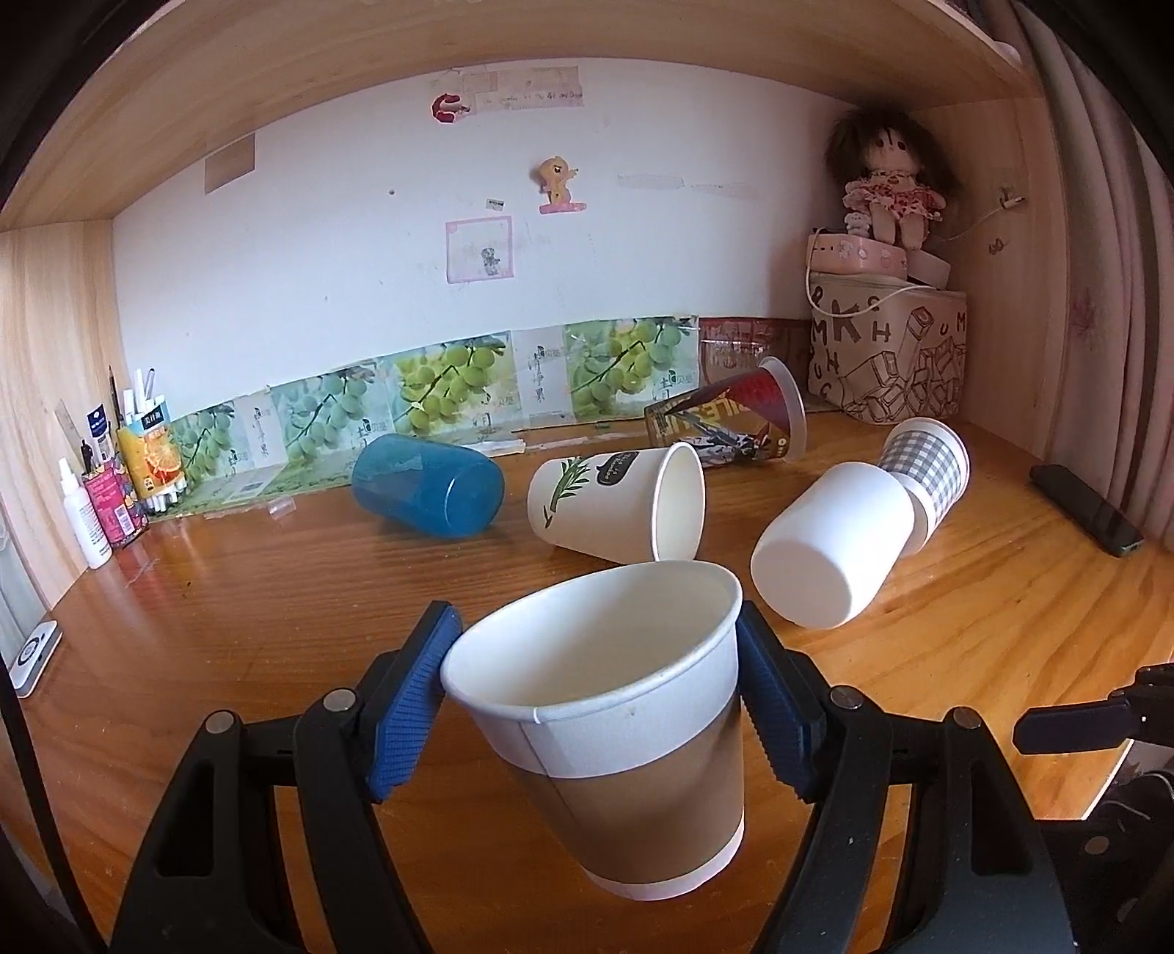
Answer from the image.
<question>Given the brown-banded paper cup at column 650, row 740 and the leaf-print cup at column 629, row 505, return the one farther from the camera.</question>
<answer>I'd go with the leaf-print cup.</answer>
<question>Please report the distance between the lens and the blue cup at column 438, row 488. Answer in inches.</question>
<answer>10.5 inches or so.</answer>
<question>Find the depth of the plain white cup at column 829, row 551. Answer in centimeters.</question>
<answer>Looks like 16.7 centimeters.</answer>
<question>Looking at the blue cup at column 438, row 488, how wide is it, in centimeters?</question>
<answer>My estimate is 5.9 centimeters.</answer>
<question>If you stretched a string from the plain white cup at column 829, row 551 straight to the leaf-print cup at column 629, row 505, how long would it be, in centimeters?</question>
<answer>9.4 centimeters or so.</answer>
